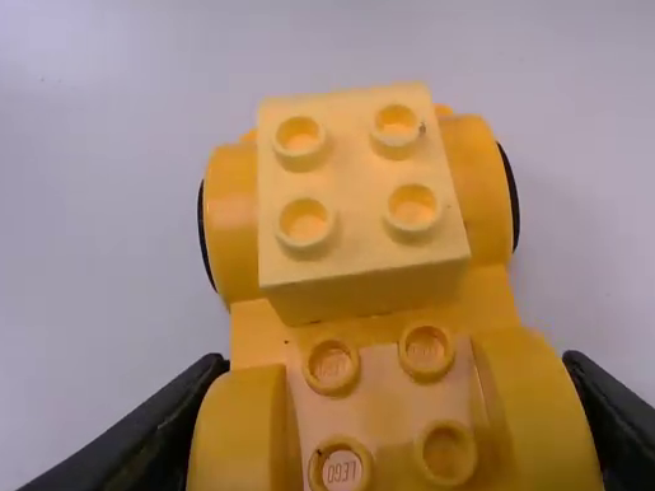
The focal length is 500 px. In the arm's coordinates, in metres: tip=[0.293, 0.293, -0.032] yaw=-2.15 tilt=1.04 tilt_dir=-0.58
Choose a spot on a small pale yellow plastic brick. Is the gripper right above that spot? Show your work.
Small pale yellow plastic brick: pixel (356, 187)
Going straight down, the gripper lands at: (396, 383)
Gap right in the picture ≈ -0.007 m
Gap up in the picture ≈ 0.023 m
Picture right, in the arm's axes = (cos(yaw), sin(yaw)) = (cos(-2.15), sin(-2.15)) = (-0.547, -0.837)
Picture up, in the arm's axes = (-sin(yaw), cos(yaw)) = (0.837, -0.547)
Move = gap right · picture right + gap up · picture up = -0.007 · (-0.547, -0.837) + 0.023 · (0.837, -0.547) = (0.023, -0.007) m
Goal = tip + move = (0.293, 0.293) + (0.023, -0.007) = (0.316, 0.286) m
Distance to move = √(0.023² + (-0.007)²) = 0.024 m
Lined up (within 0.02 m)? 0.024 ≥ 0.02, so no
